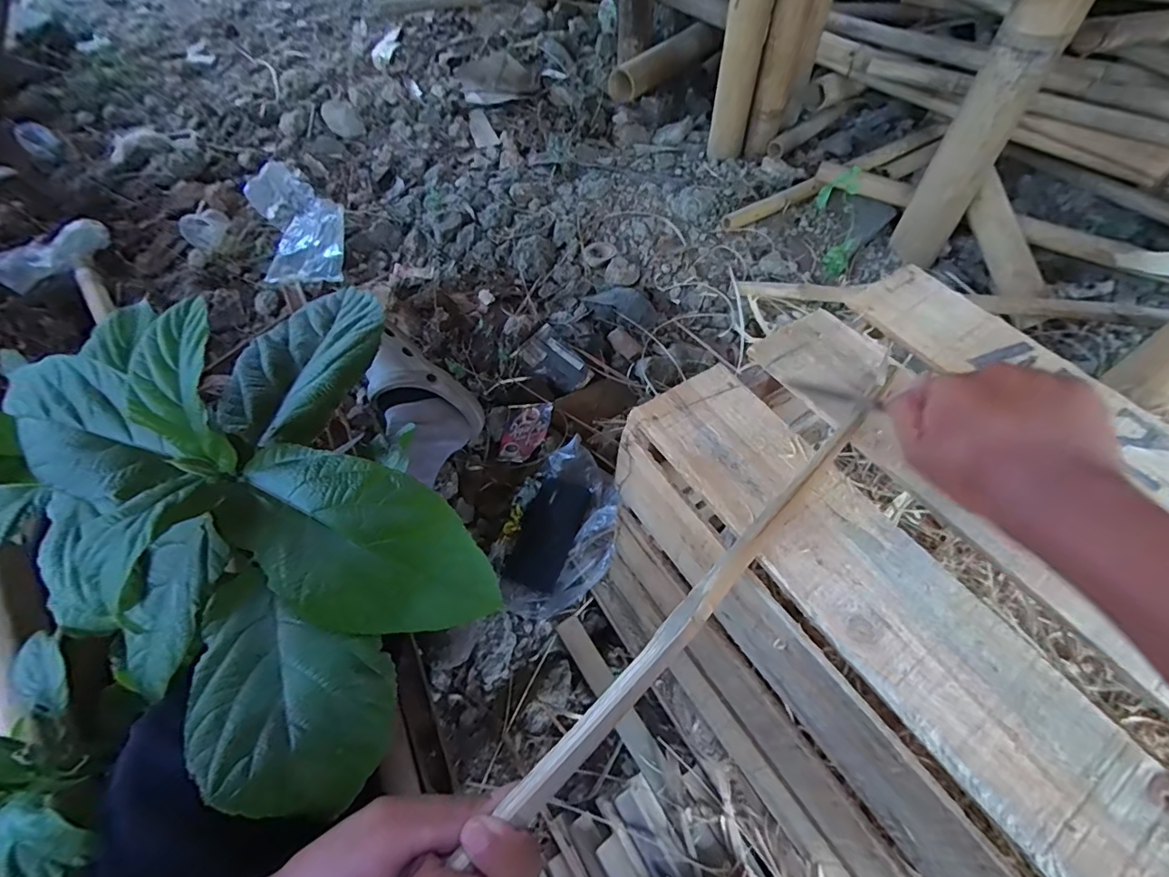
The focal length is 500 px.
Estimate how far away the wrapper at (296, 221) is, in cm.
108.1
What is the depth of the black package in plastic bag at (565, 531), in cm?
73.2
